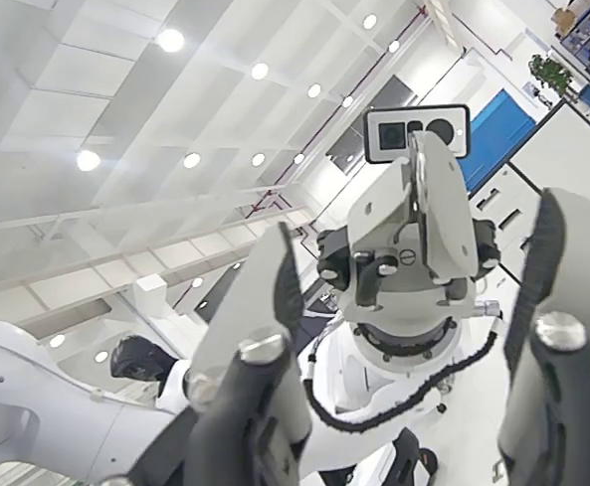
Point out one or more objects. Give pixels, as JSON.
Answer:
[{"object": "key", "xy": [416, 162]}]

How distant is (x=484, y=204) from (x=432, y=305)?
6.256 ft

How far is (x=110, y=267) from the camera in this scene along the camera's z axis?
5553 millimetres

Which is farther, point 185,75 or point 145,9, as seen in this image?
point 185,75

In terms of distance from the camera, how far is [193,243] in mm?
6409

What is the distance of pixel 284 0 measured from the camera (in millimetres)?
4498

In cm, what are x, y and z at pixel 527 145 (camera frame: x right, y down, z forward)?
(98.6, -41.6, 185.5)

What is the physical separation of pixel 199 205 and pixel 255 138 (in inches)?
43.08

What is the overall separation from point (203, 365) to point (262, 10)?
15.859 feet

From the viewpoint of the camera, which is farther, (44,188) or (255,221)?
(255,221)

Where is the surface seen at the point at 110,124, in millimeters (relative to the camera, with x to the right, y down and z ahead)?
(-1551, -1035, 4354)

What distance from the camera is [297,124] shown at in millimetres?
6352

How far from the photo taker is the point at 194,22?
3993 mm

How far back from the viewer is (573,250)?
3.48 inches

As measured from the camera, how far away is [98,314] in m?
5.55

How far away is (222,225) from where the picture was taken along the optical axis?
6647 millimetres

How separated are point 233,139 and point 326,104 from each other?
1.40 m

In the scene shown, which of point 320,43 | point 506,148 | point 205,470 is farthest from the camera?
point 320,43
